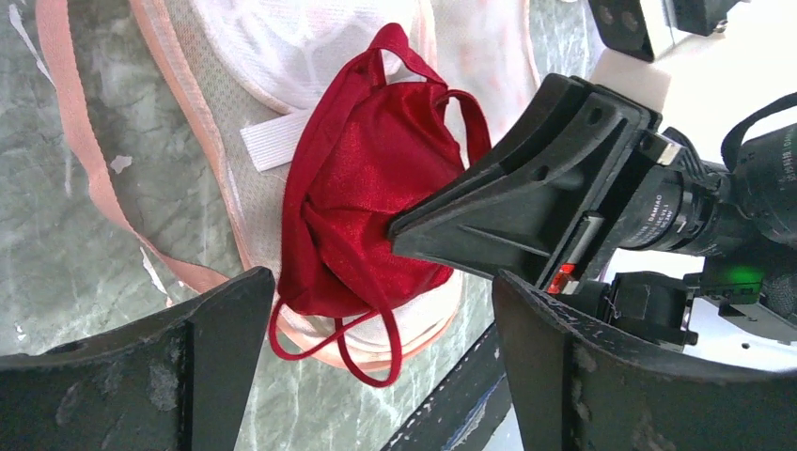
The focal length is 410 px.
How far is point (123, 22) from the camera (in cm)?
16.8
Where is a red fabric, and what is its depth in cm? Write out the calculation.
Position in the image: (377, 149)
Edges: (334, 341), (421, 58)
Apparent size = sqrt((421 - 334)^2 + (341 - 58)^2) = 296 px
True size: about 16.9 cm
Depth = focal length * true size / apparent size = 410 * 16.9 / 296 = 23.4 cm
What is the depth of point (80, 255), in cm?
16.5
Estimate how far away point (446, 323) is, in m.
0.285
